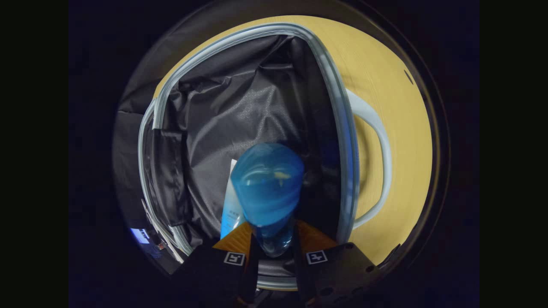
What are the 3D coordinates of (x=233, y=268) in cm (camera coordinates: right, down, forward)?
(-2.3, 6.9, 6.0)

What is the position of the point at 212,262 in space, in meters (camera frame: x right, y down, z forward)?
(-0.038, 0.069, 0.062)

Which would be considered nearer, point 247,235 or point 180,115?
point 247,235

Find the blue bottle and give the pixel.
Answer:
(267, 184)

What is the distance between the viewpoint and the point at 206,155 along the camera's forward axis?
0.175 meters

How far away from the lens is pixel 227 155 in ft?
0.542

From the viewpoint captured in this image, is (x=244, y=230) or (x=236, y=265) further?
(x=244, y=230)

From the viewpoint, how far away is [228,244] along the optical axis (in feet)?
0.297

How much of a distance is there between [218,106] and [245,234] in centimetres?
17.9

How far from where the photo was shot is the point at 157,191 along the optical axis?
16.4 cm

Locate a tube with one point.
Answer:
(229,211)

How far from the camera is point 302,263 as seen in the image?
0.210ft

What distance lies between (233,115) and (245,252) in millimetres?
165

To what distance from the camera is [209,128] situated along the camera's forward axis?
0.171 metres

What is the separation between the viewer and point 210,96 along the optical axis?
17.2cm

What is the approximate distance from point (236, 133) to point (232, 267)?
152mm

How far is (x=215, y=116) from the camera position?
168 millimetres

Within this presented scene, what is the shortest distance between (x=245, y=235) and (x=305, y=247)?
0.053m

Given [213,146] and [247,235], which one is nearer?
[247,235]
